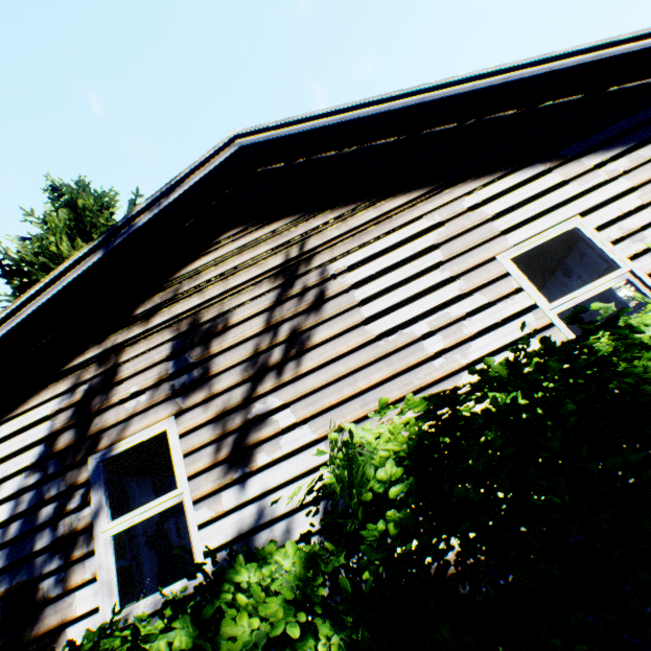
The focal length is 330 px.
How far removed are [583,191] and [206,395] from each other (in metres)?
4.89

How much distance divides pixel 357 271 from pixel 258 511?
8.98 feet

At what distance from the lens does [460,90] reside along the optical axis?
4.17 m

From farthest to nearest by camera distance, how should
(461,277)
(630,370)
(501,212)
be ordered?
(501,212) > (461,277) > (630,370)

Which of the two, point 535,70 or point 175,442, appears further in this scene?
point 535,70

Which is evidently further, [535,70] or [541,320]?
[535,70]

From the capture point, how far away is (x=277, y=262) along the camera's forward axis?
430cm

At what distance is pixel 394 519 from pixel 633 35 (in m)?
5.87

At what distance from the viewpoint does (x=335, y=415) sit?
3361 mm

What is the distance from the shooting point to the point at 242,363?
3810 millimetres

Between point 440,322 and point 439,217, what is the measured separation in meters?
1.41

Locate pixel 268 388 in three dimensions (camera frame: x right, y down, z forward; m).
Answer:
(-0.62, 0.68, 3.62)

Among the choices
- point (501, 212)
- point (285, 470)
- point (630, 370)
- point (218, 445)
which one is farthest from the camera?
point (501, 212)

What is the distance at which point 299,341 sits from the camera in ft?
12.4

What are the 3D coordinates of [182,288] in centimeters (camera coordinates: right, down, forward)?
(-190, -48, 444)

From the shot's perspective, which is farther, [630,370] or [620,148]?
[620,148]

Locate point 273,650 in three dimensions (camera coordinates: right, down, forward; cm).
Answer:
(-42, 261, 270)

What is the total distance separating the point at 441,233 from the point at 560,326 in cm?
161

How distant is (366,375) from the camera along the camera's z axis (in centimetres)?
346

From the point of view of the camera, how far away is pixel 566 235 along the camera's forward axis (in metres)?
5.76

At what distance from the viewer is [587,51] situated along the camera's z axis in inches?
156

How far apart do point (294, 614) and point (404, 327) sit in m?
2.73

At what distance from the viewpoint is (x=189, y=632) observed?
127 cm
